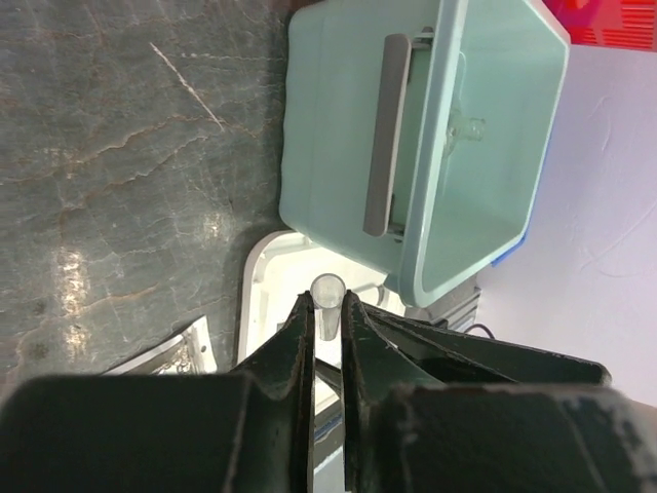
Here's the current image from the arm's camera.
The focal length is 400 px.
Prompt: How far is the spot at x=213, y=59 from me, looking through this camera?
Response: 25.9 cm

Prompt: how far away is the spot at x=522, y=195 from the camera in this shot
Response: 45.1 cm

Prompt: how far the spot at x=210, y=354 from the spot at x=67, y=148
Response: 18.7 cm

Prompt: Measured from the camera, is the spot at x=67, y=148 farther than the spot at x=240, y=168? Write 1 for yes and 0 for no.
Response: 0

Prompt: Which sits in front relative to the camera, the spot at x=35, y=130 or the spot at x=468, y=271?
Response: the spot at x=35, y=130

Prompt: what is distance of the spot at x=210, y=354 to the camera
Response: 32.7 cm

